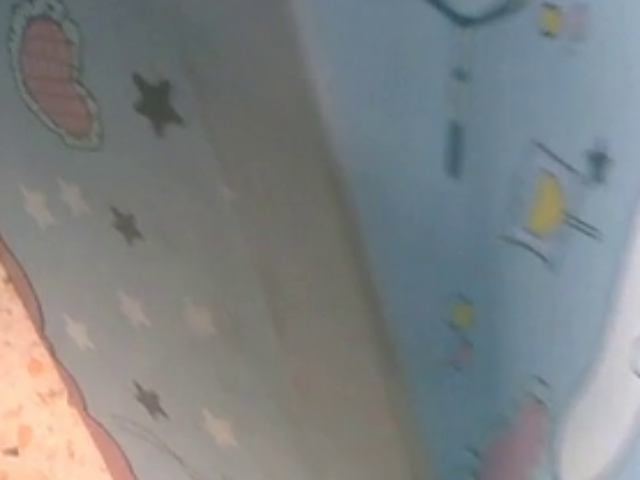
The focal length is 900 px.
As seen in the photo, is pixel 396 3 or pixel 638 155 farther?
pixel 638 155

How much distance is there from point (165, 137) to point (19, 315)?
0.064 meters

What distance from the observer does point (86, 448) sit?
0.150 meters

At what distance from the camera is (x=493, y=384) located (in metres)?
0.097

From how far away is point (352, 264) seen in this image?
0.078 metres

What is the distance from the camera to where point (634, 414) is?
0.429 feet

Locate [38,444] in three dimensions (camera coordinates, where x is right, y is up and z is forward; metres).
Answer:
(-0.046, -0.033, 0.142)

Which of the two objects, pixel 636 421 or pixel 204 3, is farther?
pixel 636 421

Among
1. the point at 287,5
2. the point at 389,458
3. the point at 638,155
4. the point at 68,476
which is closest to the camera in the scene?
the point at 287,5

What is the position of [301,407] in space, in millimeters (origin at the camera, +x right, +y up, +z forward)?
(-2, -18, 96)

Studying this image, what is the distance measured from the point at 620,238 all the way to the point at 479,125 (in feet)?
0.127

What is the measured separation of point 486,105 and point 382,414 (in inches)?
1.21

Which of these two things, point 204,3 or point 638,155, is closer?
point 204,3

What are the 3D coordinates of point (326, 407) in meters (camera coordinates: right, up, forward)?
(0.001, -0.017, 0.093)

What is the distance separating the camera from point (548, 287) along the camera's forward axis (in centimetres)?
10.4

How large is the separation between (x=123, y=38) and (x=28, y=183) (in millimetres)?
36

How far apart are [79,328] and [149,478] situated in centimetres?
3.1

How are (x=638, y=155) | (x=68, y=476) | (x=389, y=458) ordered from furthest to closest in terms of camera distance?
(x=68, y=476), (x=638, y=155), (x=389, y=458)

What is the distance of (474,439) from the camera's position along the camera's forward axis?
9.6 cm

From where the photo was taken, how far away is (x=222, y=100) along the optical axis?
0.250ft

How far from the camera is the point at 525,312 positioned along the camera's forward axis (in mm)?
100

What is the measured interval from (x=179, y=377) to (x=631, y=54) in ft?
0.219

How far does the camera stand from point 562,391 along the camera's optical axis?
0.363 feet
